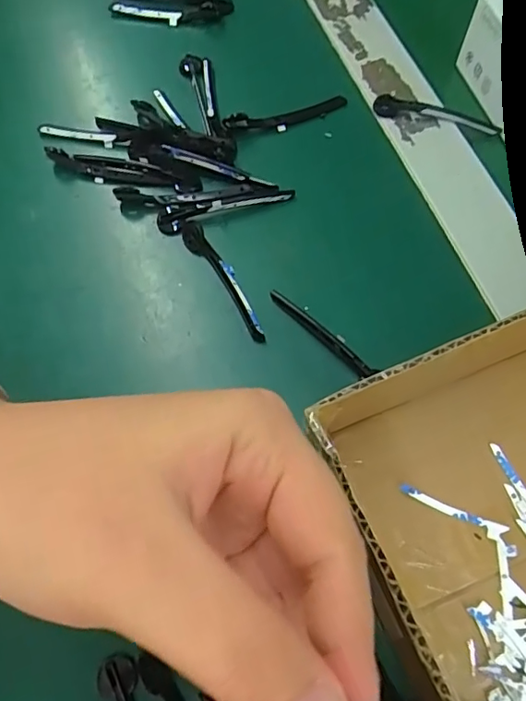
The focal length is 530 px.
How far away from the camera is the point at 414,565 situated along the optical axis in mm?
210

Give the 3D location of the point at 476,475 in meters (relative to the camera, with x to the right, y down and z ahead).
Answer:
(0.090, 0.053, 0.223)

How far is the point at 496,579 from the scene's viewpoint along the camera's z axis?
8.23 inches

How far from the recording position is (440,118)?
1.002 feet

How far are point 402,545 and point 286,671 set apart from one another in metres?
0.12

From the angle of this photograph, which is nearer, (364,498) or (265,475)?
(265,475)

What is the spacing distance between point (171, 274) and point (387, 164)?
0.14 m

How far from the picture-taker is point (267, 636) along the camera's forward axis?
103 mm

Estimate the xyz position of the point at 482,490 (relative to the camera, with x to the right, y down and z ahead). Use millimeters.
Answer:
(91, 58, 220)

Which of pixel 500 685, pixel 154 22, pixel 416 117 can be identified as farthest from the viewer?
pixel 154 22

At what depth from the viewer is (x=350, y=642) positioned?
11.6 centimetres

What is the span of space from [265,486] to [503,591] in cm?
13.7

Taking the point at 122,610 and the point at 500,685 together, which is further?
the point at 500,685

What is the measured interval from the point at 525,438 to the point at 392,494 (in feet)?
0.21

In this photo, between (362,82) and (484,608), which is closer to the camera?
(484,608)

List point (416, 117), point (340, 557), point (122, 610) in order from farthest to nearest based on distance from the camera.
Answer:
1. point (416, 117)
2. point (340, 557)
3. point (122, 610)

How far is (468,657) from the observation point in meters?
0.20

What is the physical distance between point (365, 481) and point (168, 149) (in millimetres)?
202

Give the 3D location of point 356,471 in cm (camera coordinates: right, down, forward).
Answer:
(4.0, 5.1, 22.3)

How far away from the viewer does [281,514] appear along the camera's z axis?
0.419ft

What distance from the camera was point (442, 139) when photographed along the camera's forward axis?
0.30 metres

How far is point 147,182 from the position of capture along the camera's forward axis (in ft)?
0.95

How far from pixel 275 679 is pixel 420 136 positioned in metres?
0.29
